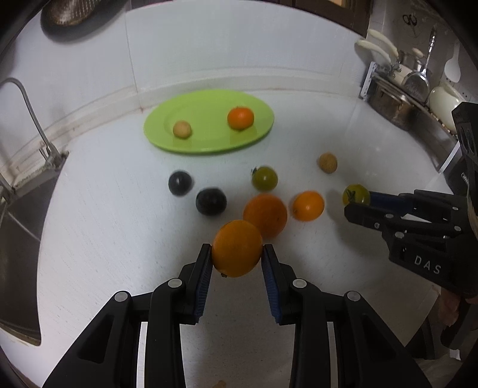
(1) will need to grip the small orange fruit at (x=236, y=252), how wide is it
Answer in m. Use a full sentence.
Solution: The breadth of the small orange fruit at (x=236, y=252) is about 0.029 m.
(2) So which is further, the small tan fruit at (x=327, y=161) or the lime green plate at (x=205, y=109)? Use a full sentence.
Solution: Between the small tan fruit at (x=327, y=161) and the lime green plate at (x=205, y=109), the more distant from the lens is the lime green plate.
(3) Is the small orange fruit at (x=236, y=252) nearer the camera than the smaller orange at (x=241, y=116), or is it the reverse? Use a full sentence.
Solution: Looking at the small orange fruit at (x=236, y=252) and the smaller orange at (x=241, y=116), the camera sits closer to the small orange fruit.
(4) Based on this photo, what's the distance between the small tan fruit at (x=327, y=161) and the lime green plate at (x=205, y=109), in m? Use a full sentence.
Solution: The direct distance between the small tan fruit at (x=327, y=161) and the lime green plate at (x=205, y=109) works out to 0.235 m.
